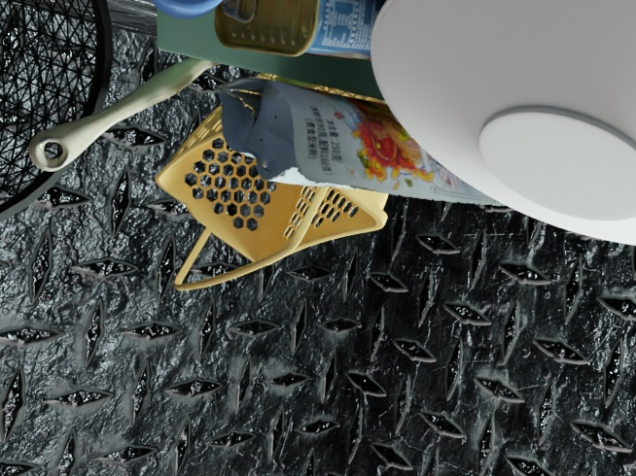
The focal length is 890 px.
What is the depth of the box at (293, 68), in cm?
63.7
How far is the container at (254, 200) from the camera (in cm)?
69.1
